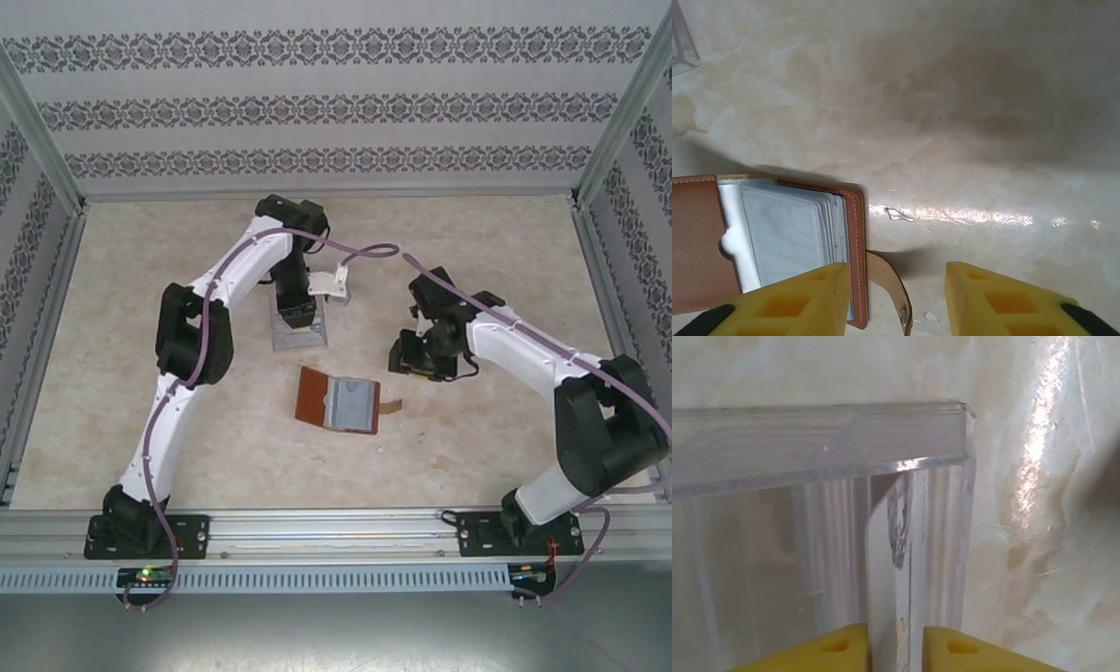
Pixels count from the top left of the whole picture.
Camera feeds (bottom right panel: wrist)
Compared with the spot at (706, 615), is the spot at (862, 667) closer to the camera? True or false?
True.
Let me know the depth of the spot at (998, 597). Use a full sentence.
The range from the camera to the spot at (998, 597) is 0.155m.
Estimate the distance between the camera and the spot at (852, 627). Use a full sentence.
In camera coordinates, the spot at (852, 627) has a depth of 0.088m.
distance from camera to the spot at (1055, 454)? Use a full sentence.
The picture puts the spot at (1055, 454) at a depth of 0.138m.
